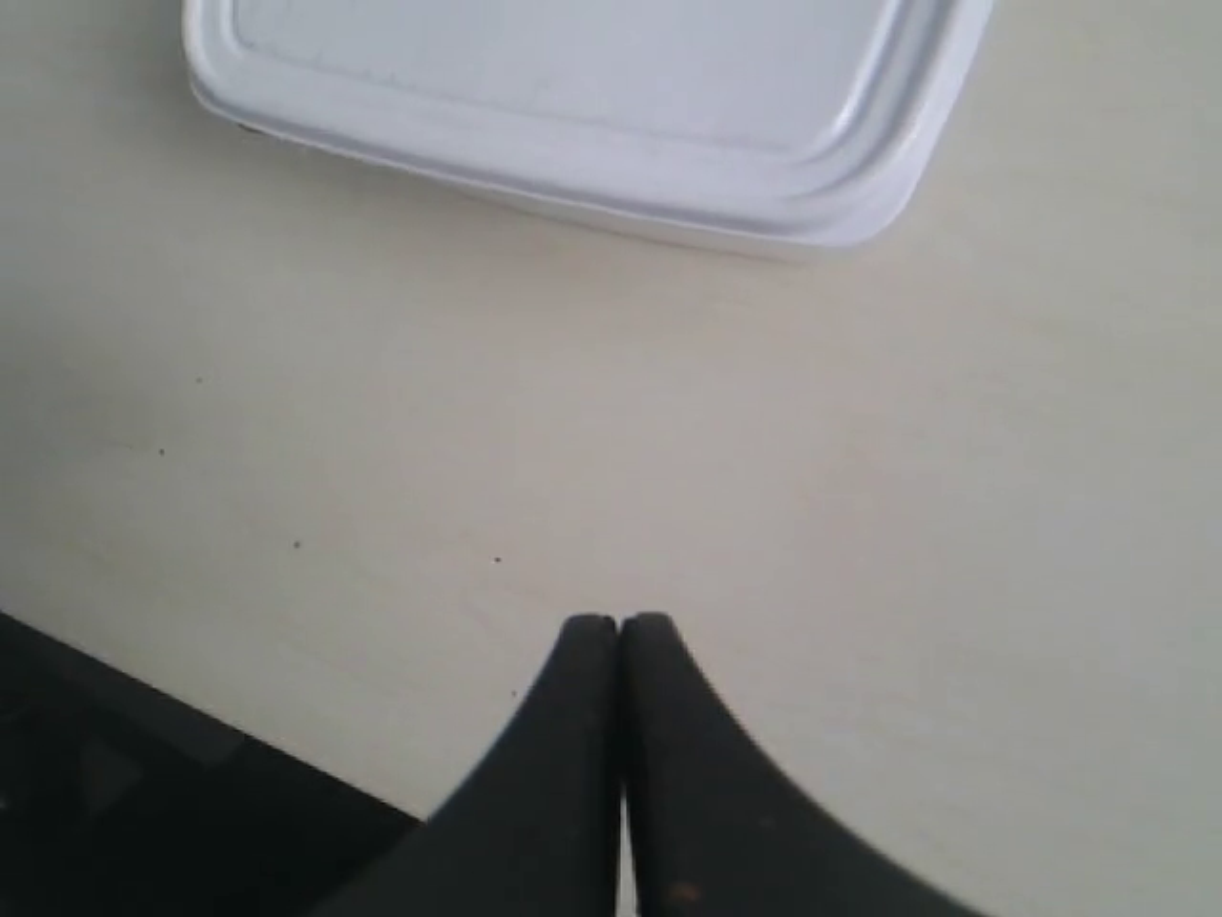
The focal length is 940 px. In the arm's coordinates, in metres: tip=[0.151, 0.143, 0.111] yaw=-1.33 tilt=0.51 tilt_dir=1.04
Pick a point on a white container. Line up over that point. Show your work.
White container: pixel (757, 125)
Where the gripper would land: (793, 552)
Gap right in the picture ≈ 0.000 m
Gap up in the picture ≈ 0.094 m
Picture right, in the arm's axes = (cos(yaw), sin(yaw)) = (cos(-1.33), sin(-1.33)) = (0.238, -0.971)
Picture up, in the arm's axes = (-sin(yaw), cos(yaw)) = (0.971, 0.238)
Move = gap right × picture right + gap up × picture up = 0.000 × (0.238, -0.971) + 0.094 × (0.971, 0.238) = (0.091, 0.022) m
Goal = tip + move = (0.151, 0.143) + (0.091, 0.022) = (0.242, 0.165) m
Distance to move = √(0.091² + 0.022²) = 0.094 m
Lined up before the move (within 0.02 m)? 0.094 ≥ 0.02, so no
